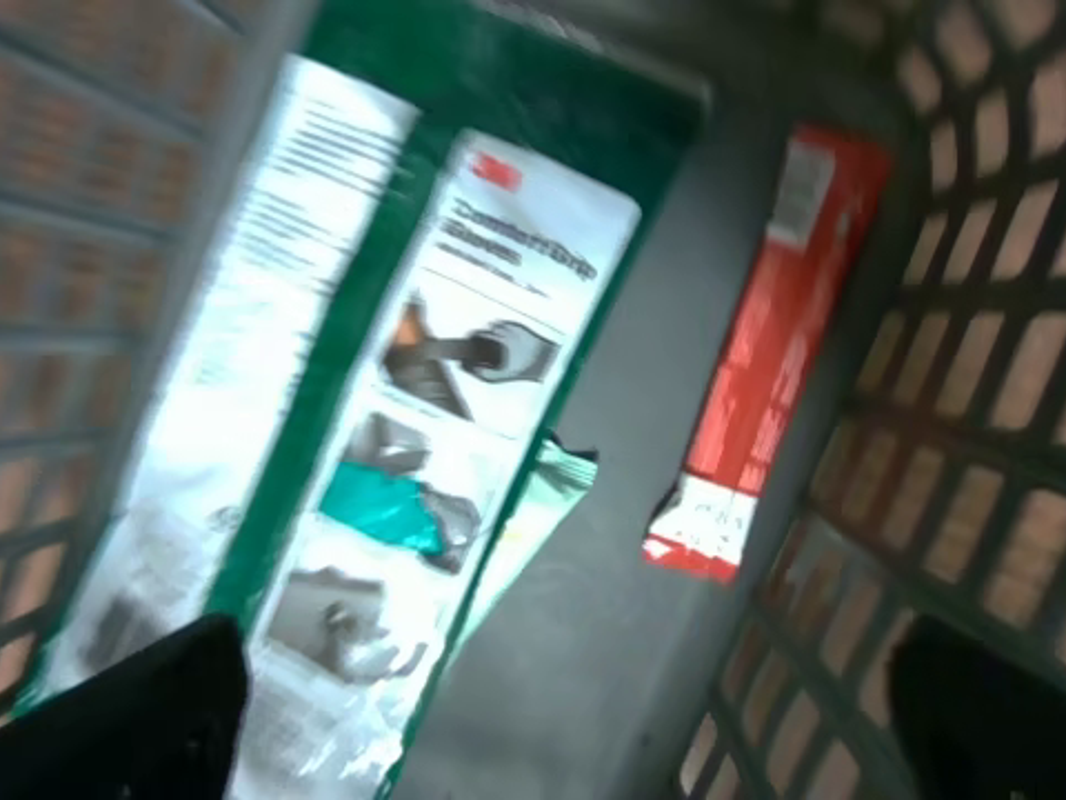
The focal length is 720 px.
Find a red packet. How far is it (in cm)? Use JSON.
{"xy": [836, 167], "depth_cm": 23.5}
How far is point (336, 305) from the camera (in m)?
0.236
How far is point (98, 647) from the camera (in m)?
0.255
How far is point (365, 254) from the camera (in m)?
0.234
